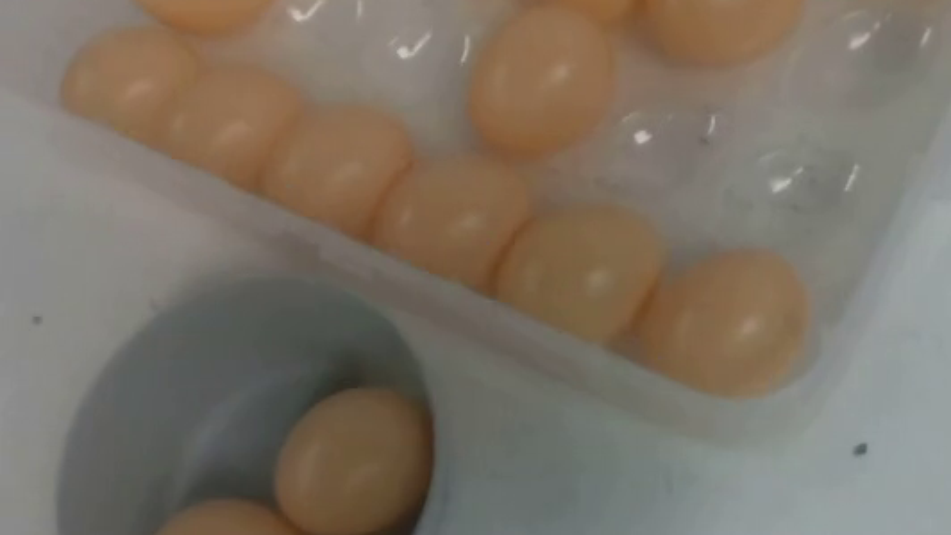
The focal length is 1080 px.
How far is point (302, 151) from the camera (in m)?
0.373
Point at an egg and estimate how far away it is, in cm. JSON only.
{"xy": [542, 86], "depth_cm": 35.9}
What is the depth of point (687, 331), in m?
0.311
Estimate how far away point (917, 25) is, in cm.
36.4
